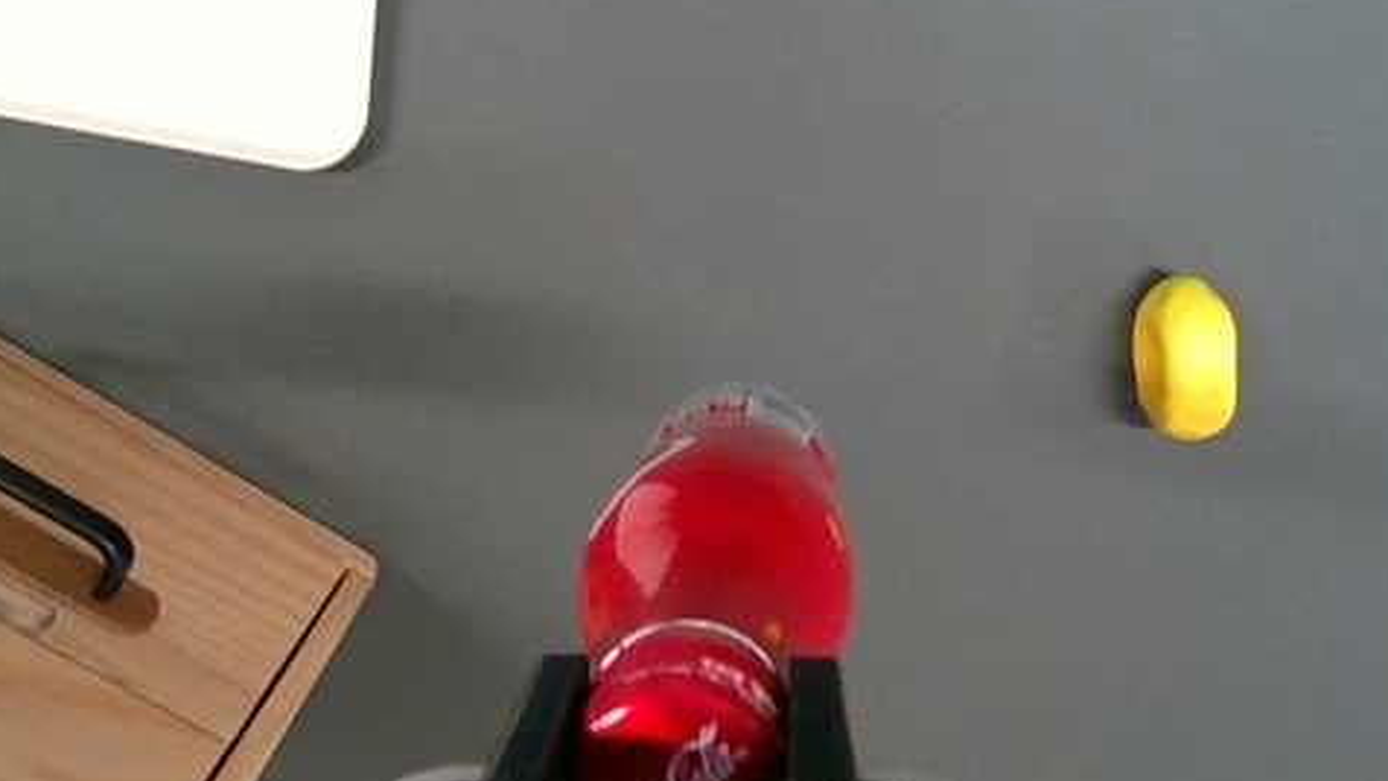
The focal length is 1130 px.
Carrying the coke bottle to the yellow lemon means a horizontal move to the right in the frame.
Pushing the coke bottle to the yellow lemon moves it, in depth from the camera, farther
Along the image's vertical axis, the coke bottle is displaced from the yellow lemon in this direction: down.
